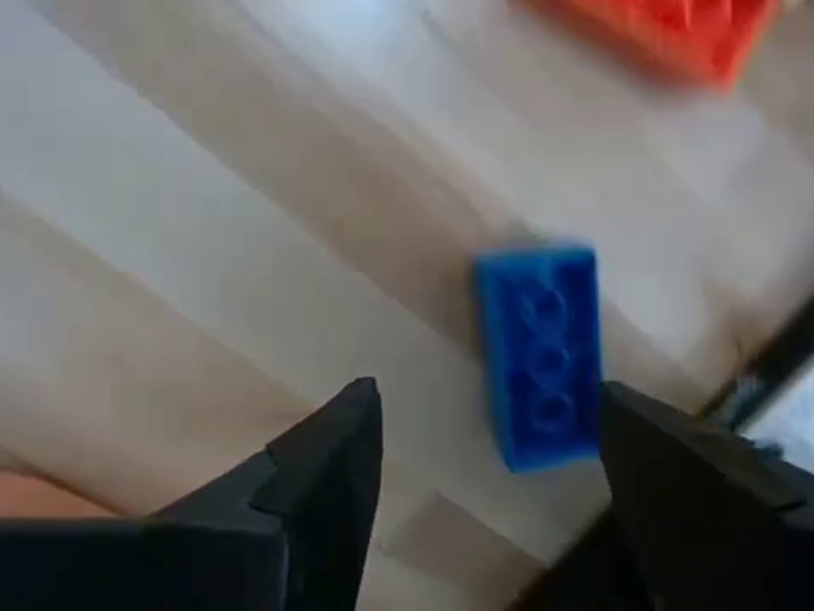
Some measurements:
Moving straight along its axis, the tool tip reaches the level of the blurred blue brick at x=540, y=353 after 0.053 m.
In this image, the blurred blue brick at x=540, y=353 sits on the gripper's right.
